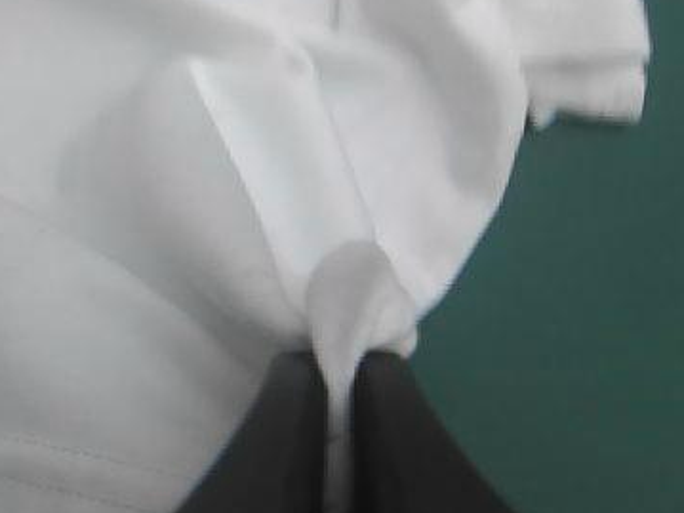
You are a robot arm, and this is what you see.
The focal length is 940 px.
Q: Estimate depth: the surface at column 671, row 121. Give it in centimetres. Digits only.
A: 33
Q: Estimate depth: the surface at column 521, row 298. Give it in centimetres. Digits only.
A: 32
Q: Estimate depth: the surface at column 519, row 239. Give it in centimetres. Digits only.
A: 32
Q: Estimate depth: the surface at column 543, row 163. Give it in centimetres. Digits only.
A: 32
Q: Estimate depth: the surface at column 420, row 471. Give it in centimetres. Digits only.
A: 9
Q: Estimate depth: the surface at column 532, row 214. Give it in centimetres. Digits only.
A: 32
